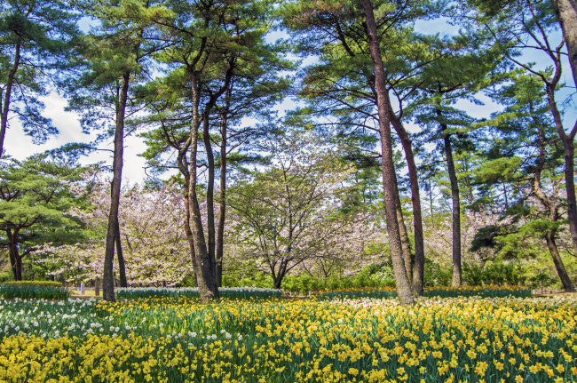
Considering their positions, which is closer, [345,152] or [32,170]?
[345,152]

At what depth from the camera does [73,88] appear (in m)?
10.6

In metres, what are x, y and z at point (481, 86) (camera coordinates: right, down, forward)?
(7.69, -4.17, 14.33)

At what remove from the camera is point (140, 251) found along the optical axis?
15.6 metres

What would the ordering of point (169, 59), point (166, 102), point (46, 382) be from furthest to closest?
point (166, 102), point (169, 59), point (46, 382)

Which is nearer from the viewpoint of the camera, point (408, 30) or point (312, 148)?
point (408, 30)

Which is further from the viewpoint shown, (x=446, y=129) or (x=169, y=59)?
(x=446, y=129)

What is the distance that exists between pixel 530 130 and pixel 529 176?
6.15ft

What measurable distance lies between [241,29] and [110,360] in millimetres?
9851

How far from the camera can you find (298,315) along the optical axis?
4.94m

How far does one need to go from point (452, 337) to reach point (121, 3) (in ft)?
31.1

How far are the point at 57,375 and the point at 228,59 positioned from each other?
31.3ft

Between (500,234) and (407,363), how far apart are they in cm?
1351

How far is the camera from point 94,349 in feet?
9.95

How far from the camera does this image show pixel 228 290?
11.3 meters

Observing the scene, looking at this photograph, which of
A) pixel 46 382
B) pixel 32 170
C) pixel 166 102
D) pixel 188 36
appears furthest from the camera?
pixel 32 170

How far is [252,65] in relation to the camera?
35.8 ft

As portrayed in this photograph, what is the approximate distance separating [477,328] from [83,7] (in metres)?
12.8

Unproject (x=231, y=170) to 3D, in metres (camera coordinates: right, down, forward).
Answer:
(-2.53, -0.94, 15.90)

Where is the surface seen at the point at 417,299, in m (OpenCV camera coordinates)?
(2.97, 2.47, 8.29)

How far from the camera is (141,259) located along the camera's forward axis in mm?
15430

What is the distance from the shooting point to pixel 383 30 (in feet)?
33.6

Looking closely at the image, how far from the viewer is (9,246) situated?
21.2 metres
